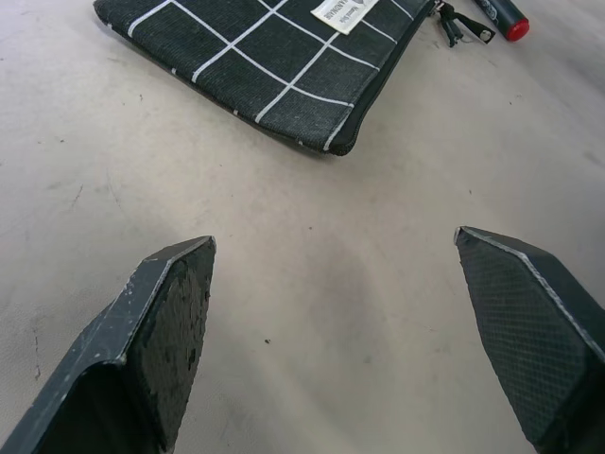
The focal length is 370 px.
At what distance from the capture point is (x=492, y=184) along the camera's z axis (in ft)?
0.615

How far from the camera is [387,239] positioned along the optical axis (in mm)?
151

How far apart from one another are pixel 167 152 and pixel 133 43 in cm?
5.7

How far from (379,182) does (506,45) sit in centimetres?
19.4

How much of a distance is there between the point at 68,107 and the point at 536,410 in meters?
0.163

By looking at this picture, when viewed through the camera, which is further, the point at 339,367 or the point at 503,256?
the point at 339,367

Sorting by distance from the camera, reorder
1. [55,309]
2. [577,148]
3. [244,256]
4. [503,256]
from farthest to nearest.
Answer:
[577,148] > [244,256] > [55,309] > [503,256]

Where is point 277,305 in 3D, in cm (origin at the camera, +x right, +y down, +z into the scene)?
(-0.8, 2.6, 12.4)

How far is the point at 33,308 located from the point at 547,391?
122 mm

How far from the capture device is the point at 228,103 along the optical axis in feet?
0.512

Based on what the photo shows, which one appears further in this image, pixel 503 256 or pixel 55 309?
pixel 55 309

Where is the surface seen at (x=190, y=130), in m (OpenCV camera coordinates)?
(-0.044, -0.038, 0.147)

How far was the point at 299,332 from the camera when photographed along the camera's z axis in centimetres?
12.2

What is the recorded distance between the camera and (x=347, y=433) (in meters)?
0.112

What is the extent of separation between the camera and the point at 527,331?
6.9 centimetres

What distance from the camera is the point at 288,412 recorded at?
4.32 inches

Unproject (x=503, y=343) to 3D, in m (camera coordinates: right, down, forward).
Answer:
(0.041, 0.024, 0.077)

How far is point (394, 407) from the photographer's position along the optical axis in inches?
4.70

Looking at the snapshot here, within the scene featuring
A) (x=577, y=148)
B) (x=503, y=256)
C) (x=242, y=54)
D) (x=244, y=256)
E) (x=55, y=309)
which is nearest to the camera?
(x=503, y=256)

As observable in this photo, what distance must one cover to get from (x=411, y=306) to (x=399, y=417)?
38 mm

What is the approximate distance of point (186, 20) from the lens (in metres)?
0.164

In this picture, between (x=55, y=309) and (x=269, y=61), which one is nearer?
(x=55, y=309)
